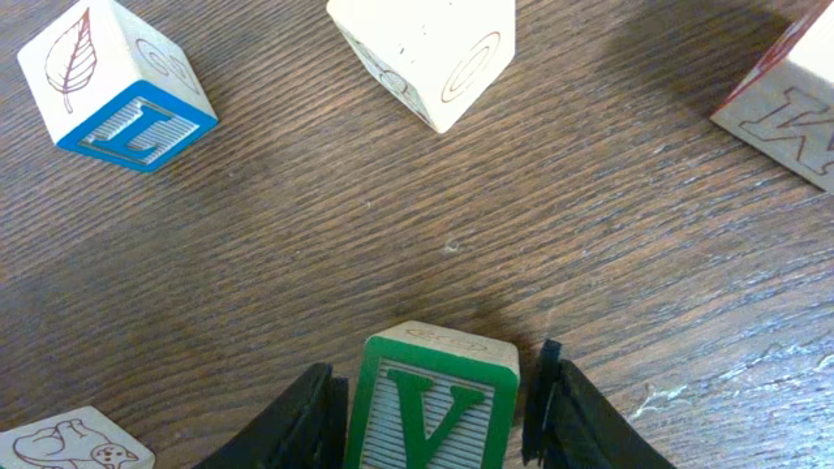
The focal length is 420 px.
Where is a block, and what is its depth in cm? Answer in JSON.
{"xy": [114, 85], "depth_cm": 10.5}
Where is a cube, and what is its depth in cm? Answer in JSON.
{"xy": [433, 46], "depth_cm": 8.8}
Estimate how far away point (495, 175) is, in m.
0.113
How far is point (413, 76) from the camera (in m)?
0.089
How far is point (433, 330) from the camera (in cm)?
10.1
